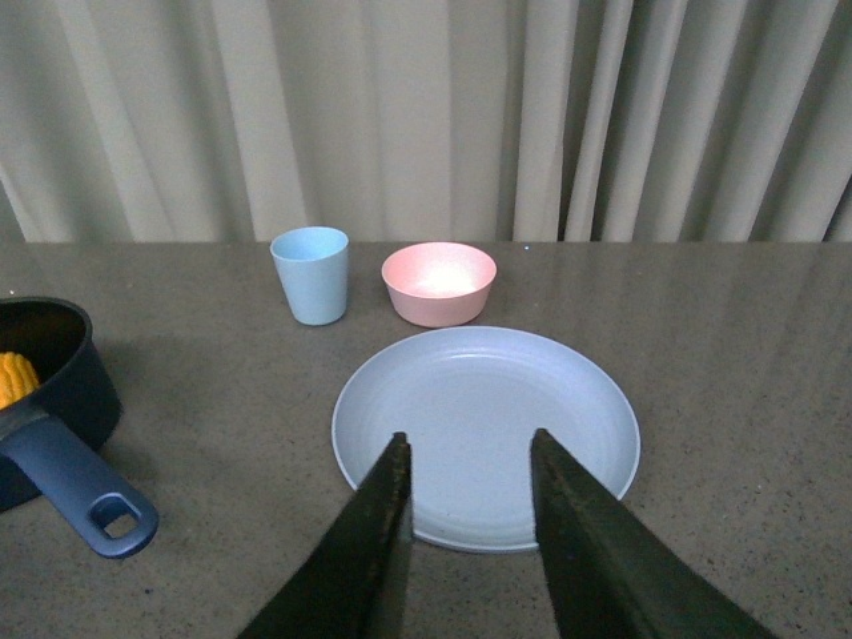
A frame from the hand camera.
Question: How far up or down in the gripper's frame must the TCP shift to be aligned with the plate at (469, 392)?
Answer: Move the gripper 20.0 centimetres down.

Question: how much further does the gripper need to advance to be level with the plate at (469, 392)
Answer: 28.0 centimetres in the pointing direction.

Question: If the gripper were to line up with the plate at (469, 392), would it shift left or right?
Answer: Right, no doubt.

